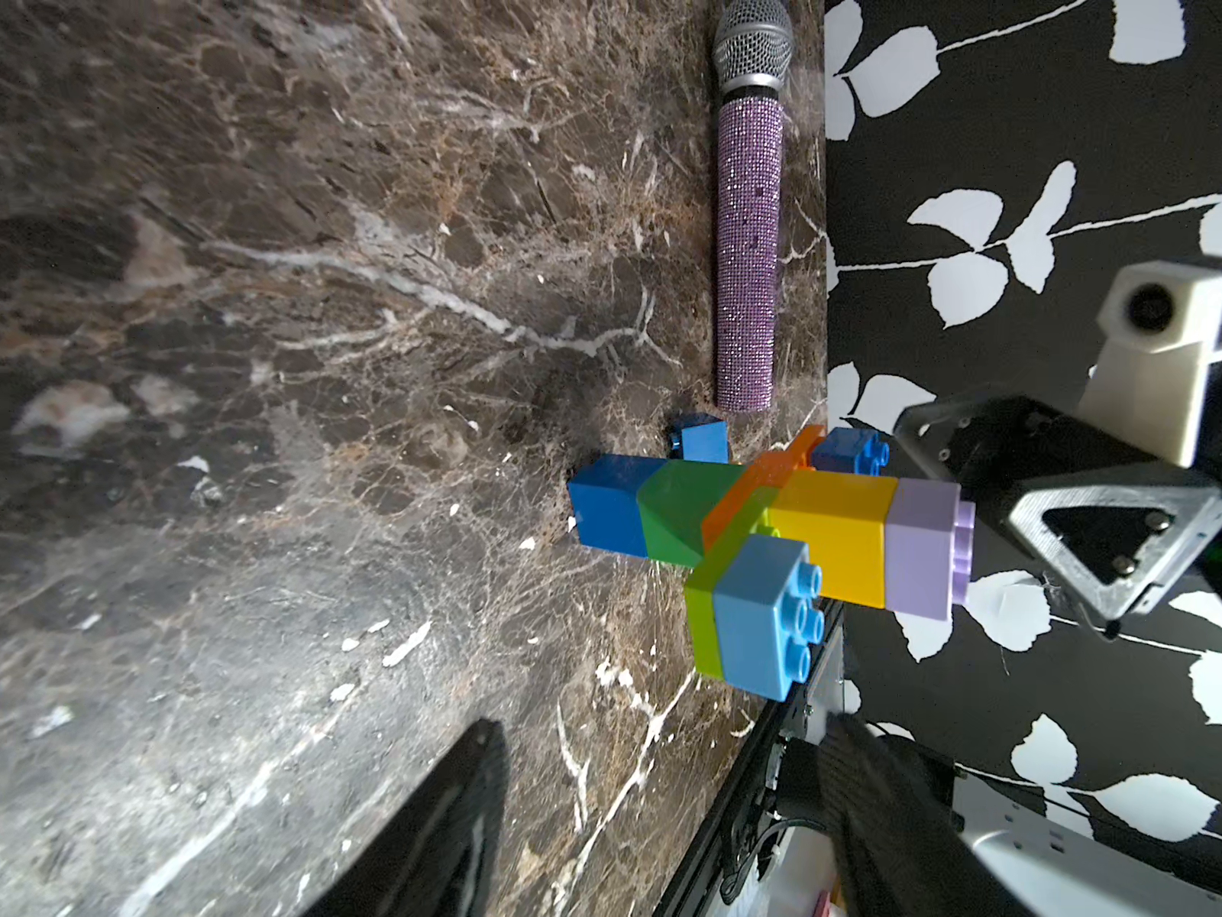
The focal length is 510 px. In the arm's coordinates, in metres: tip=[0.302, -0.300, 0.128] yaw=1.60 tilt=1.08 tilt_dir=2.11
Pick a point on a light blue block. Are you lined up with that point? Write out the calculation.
Light blue block: at (770, 539)
Spot straight below the gripper: (338, 621)
Error right in the picture ~ 0.082 m
Error up in the picture ~ 0.020 m
Picture right, in the arm's axes = (cos(yaw), sin(yaw)) = (cos(1.60), sin(1.60)) = (-0.029, 1.000)
Picture up, in the arm's axes = (-sin(yaw), cos(yaw)) = (-1.000, -0.029)
Move = error right * picture right + error up * picture up = 0.082 * (-0.029, 1.000) + 0.020 * (-1.000, -0.029) = (-0.022, 0.081) m
Goal = tip + move = (0.302, -0.300) + (-0.022, 0.081) = (0.280, -0.219) m
Length of the move = sqrt((-0.022)**2 + 0.081**2) = 0.084 m
Lined up (within 0.02 m)? 0.084 >= 0.02, so no
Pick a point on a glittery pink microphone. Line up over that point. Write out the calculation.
Glittery pink microphone: at (747, 238)
Spot straight below the gripper: (338, 621)
Error right in the picture ~ 0.232 m
Error up in the picture ~ 0.167 m
Picture right, in the arm's axes = (cos(yaw), sin(yaw)) = (cos(1.60), sin(1.60)) = (-0.029, 1.000)
Picture up, in the arm's axes = (-sin(yaw), cos(yaw)) = (-1.000, -0.029)
Move = error right * picture right + error up * picture up = 0.232 * (-0.029, 1.000) + 0.167 * (-1.000, -0.029) = (-0.174, 0.227) m
Goal = tip + move = (0.302, -0.300) + (-0.174, 0.227) = (0.128, -0.073) m
Length of the move = sqrt((-0.174)**2 + 0.227**2) = 0.286 m
Lined up before moving (within 0.02 m)? 0.286 >= 0.02, so no
